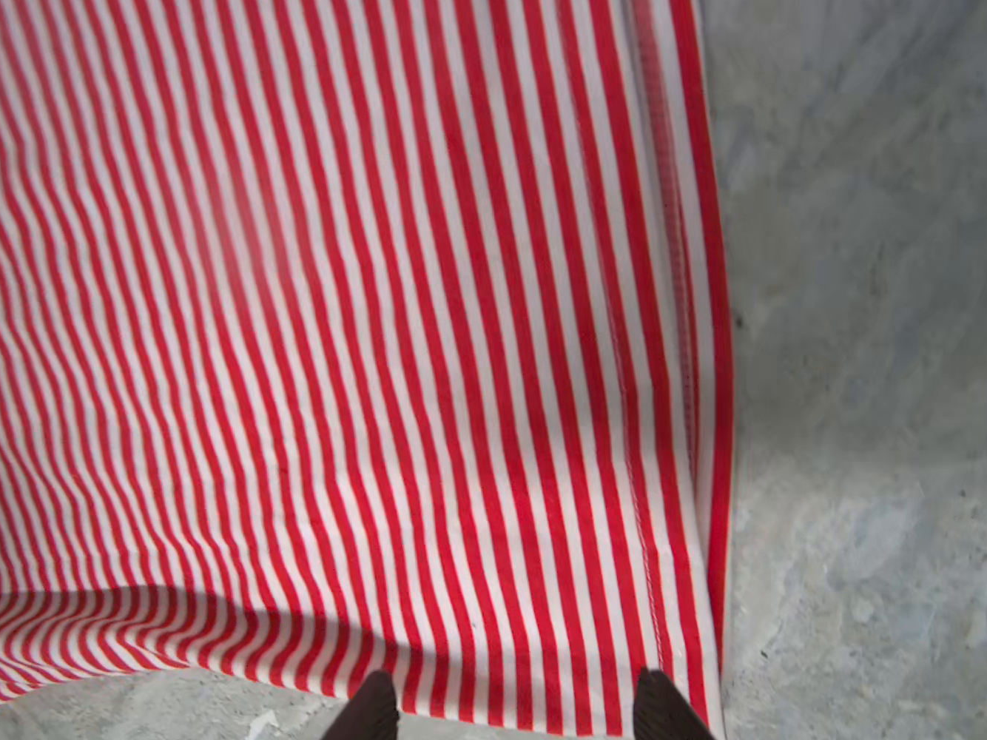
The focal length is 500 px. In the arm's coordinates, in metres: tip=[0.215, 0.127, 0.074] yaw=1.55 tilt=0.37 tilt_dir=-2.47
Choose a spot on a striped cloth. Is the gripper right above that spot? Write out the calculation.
Striped cloth: at (258, 301)
Spot straight below the gripper: (556, 537)
Gap right in the picture ≈ -0.099 m
Gap up in the picture ≈ 0.071 m
Picture right, in the arm's axes = (cos(yaw), sin(yaw)) = (cos(1.55), sin(1.55)) = (0.021, 1.000)
Picture up, in the arm's axes = (-sin(yaw), cos(yaw)) = (-1.000, 0.021)
Move = gap right · picture right + gap up · picture up = -0.099 · (0.021, 1.000) + 0.071 · (-1.000, 0.021) = (-0.073, -0.098) m
Goal = tip + move = (0.215, 0.127) + (-0.073, -0.098) = (0.142, 0.029) m
Distance to move = √((-0.073)² + (-0.098)²) = 0.122 m
Lined up (within 0.02 m)? 0.122 ≥ 0.02, so no
